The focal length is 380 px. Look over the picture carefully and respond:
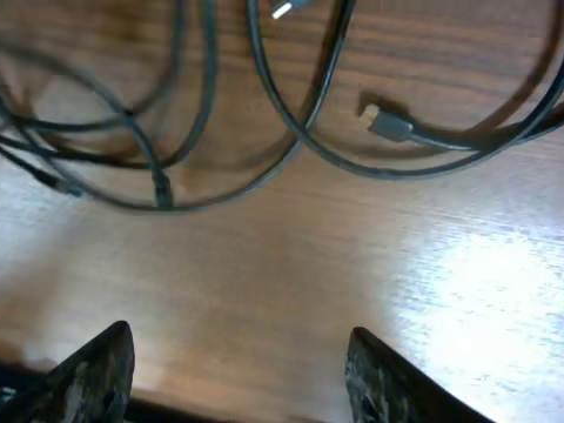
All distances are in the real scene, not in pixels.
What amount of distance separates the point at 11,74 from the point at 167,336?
0.760 feet

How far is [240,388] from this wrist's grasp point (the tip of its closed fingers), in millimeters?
268

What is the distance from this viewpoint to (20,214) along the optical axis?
287mm

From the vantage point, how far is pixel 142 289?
0.300 meters

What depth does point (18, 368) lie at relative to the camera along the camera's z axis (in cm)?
37.6

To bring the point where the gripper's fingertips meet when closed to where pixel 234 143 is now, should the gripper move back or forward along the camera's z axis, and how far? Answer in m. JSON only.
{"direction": "forward", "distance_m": 0.142}

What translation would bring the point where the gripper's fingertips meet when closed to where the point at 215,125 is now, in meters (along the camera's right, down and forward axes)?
(-0.031, -0.088, 0.138)

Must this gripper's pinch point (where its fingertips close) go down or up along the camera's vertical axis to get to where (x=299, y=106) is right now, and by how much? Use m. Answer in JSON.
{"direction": "up", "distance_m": 0.095}

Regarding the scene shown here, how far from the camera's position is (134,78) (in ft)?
0.746

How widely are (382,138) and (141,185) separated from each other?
16.0cm

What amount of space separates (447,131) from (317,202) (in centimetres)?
8.2

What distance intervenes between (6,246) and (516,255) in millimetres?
381

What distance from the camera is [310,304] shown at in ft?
0.921

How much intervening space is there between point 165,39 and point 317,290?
0.191 m

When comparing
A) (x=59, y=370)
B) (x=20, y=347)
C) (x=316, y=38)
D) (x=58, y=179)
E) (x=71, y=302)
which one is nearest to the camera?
(x=59, y=370)

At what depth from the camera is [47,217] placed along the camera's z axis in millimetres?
284

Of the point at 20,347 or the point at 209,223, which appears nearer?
the point at 209,223

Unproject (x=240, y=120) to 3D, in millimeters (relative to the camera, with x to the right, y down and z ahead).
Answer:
(-26, -55, 230)

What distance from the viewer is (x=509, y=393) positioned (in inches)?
11.34

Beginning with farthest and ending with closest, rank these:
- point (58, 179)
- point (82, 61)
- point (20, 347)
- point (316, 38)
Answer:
point (20, 347), point (58, 179), point (82, 61), point (316, 38)

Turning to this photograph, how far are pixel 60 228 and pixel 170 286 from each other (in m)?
0.100

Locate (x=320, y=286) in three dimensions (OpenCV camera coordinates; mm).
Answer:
(26, 52, 272)

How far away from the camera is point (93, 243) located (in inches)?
11.32

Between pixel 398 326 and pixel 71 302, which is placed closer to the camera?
pixel 398 326

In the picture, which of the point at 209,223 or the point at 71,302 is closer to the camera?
the point at 209,223

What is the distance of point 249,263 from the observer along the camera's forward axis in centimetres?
27.3

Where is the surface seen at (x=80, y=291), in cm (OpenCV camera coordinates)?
(-17.4, 7.0, 31.2)
